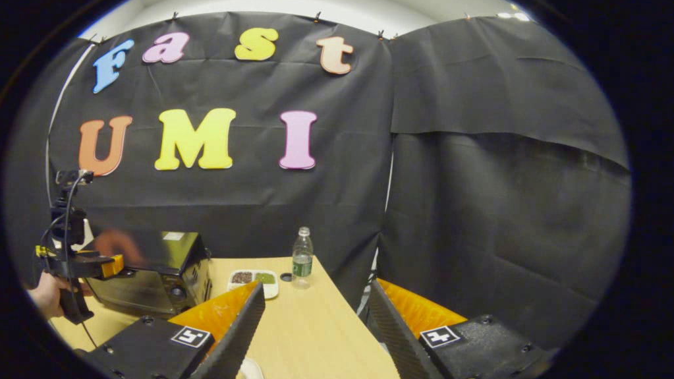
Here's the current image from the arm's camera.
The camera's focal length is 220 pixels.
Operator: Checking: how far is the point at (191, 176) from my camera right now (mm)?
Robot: ~772mm
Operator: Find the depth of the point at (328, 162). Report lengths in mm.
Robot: ~1005mm
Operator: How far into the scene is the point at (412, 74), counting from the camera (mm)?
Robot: ~965mm
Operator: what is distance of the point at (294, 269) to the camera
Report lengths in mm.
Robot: ~575mm
